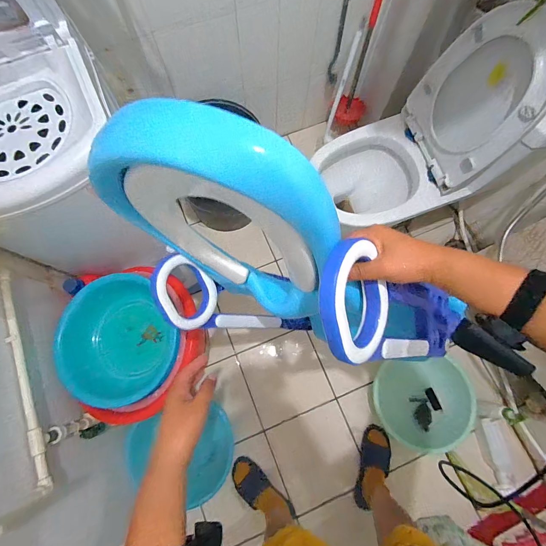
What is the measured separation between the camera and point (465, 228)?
4.514 ft

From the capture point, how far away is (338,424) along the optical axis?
121.6 cm

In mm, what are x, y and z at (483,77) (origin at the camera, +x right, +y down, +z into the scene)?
(551, -513, 826)

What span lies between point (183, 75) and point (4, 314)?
0.901 m

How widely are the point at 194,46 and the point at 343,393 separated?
1332 mm

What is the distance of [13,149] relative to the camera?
2.274 feet

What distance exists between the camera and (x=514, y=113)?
77.2cm

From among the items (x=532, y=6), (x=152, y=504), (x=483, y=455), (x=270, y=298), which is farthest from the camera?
(x=483, y=455)

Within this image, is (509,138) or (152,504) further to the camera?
(509,138)

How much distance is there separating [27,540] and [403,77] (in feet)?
5.644

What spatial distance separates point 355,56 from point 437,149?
55.1 cm

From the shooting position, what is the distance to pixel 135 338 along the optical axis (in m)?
0.988

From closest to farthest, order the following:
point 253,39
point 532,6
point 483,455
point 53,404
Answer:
point 532,6 < point 53,404 < point 253,39 < point 483,455

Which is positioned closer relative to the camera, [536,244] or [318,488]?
[536,244]

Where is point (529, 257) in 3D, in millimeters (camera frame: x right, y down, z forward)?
(676, -42, 835)

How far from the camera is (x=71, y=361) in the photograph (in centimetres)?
87.0

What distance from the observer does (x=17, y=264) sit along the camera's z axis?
855 mm

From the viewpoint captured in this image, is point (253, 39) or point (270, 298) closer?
point (270, 298)

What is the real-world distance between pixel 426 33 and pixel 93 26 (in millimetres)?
1026

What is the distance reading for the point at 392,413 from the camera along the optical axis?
1218 millimetres

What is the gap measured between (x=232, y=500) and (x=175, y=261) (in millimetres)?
1037

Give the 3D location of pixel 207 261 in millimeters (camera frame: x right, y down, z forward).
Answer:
(-115, -20, 538)

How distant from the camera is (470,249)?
1.383 metres
